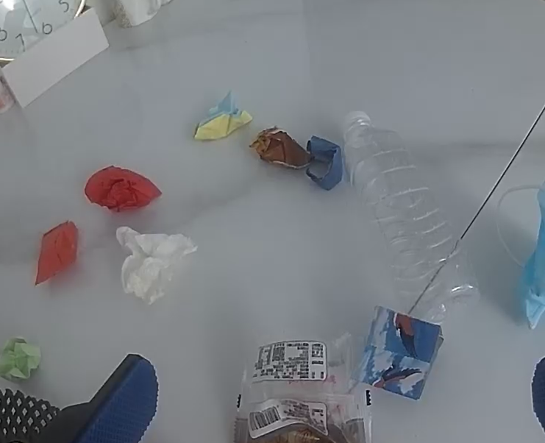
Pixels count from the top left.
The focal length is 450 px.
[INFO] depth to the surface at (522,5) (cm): 62
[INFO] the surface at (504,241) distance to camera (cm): 36
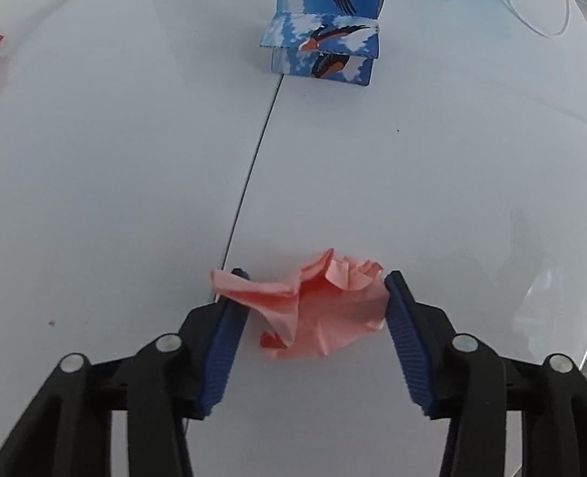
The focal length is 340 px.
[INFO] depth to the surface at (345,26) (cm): 12
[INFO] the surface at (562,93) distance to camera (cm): 15
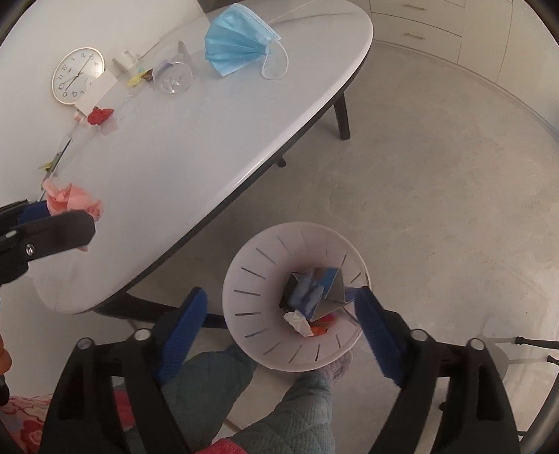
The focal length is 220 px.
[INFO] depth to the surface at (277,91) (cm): 20
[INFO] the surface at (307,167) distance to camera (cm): 106
